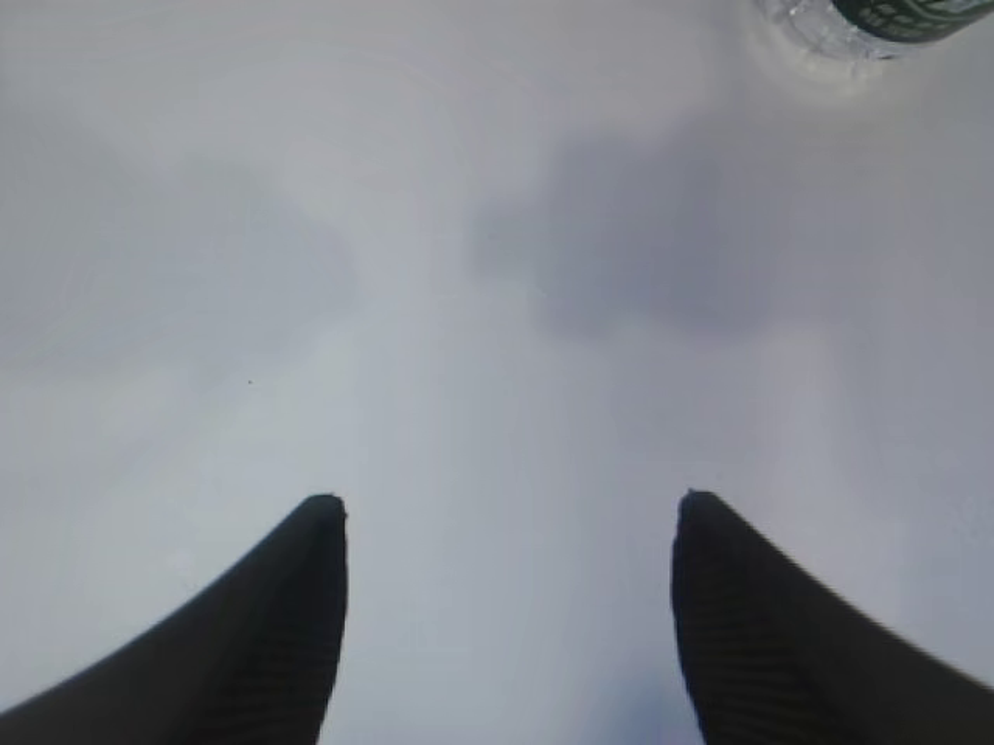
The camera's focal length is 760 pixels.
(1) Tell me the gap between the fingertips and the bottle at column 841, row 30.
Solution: Approximately 19.7 centimetres.
